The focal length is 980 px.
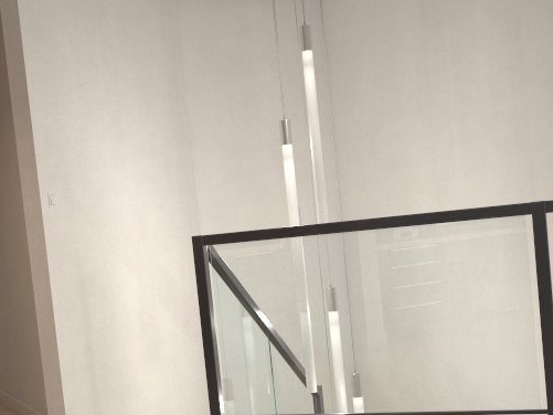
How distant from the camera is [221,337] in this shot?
4.68m

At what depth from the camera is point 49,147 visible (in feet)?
17.4

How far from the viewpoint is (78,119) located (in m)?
5.66

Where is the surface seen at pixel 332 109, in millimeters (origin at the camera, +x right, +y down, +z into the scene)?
(430, -757, 7862)

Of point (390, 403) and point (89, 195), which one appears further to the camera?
point (89, 195)

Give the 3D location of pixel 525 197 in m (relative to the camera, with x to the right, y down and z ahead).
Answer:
(1.47, -0.05, 6.05)

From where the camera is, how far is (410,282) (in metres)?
4.41

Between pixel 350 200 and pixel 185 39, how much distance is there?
1.77 m

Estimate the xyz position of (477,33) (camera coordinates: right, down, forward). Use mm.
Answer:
(1221, -1058, 6324)

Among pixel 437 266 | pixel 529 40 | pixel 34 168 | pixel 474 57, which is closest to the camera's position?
pixel 437 266

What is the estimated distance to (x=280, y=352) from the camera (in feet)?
15.1

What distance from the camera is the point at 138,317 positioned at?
6137 millimetres

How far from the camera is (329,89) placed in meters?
7.88

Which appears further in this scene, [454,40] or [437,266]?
[454,40]

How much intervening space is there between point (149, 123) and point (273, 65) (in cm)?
142

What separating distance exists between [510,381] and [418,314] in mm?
478

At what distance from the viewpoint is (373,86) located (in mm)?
7350

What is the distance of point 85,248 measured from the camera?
556 centimetres

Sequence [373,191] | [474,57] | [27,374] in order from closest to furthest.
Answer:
[27,374]
[474,57]
[373,191]

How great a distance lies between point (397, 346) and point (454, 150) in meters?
2.45

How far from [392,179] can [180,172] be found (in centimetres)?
153

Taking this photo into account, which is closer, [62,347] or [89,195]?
[62,347]

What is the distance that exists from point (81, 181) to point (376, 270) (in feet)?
6.54
